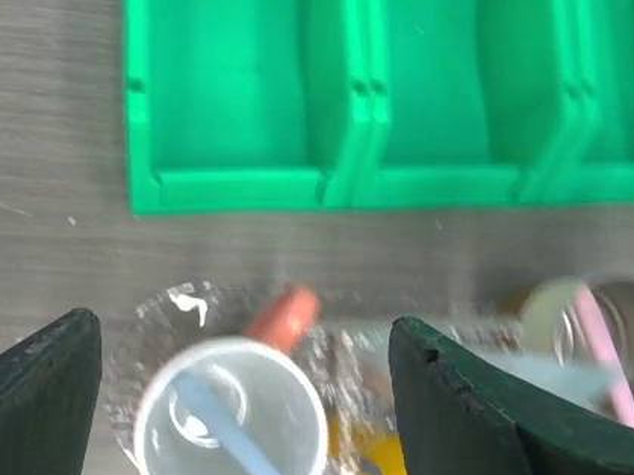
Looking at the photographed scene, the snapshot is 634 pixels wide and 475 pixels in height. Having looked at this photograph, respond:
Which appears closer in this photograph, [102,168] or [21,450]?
[21,450]

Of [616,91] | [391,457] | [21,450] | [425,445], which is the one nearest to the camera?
[21,450]

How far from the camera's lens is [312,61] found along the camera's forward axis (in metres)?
0.39

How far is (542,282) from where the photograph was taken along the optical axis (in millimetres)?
445

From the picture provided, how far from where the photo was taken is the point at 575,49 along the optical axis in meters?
0.37

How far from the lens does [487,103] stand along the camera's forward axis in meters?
0.44

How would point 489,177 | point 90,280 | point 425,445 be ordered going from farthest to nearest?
point 489,177 → point 90,280 → point 425,445

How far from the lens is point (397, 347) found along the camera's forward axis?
0.454 ft

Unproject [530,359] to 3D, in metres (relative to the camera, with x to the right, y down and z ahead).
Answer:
(0.115, 0.066, 0.367)

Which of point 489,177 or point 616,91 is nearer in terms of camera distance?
point 489,177

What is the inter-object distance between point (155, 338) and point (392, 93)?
213 millimetres

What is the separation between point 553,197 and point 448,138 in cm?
7.4

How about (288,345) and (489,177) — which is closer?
(288,345)

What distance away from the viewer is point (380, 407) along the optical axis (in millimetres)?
317

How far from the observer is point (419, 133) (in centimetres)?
42.7

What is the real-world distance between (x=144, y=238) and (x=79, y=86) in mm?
96

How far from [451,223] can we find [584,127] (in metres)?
0.10

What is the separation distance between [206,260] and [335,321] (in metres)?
0.09

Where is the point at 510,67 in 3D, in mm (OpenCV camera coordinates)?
(117, -104, 413)

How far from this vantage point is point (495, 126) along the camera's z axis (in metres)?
0.43

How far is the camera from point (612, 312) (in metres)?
0.39

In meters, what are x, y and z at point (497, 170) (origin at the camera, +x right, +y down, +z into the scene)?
(0.103, -0.039, 0.390)

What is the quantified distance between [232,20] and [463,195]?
0.18 m
